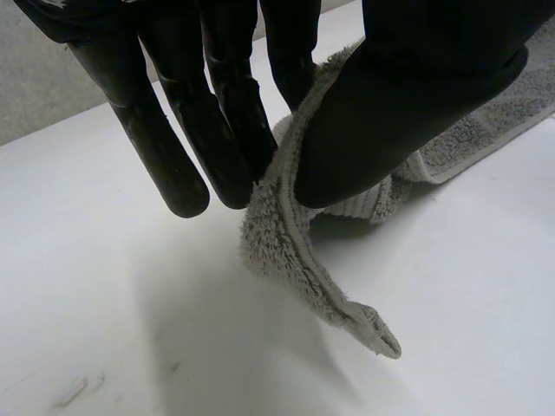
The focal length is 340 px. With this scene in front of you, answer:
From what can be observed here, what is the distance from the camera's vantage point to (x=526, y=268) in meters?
0.189

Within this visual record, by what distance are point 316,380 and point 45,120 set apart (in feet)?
2.102

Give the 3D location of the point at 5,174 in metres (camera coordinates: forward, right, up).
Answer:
(0.480, -0.388, 0.052)

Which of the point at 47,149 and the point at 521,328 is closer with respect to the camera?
the point at 521,328

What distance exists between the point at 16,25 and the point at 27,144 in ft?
0.583

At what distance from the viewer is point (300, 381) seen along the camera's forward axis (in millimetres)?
169

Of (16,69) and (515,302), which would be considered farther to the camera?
(16,69)

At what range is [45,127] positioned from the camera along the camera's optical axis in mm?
586

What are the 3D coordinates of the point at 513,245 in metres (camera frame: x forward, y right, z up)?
(0.200, 0.140, -0.021)

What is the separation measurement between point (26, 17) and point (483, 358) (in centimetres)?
70.4

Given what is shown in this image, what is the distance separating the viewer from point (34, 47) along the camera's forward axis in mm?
537

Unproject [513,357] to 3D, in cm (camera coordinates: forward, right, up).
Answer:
(15.8, 11.0, -6.9)

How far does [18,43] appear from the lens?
525 millimetres

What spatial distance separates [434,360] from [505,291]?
0.058 metres

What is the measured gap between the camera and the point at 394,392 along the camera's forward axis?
0.513ft

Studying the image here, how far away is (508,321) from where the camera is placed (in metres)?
0.169

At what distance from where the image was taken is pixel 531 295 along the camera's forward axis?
17.7 cm

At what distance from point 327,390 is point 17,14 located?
666 mm

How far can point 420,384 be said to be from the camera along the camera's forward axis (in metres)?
0.157
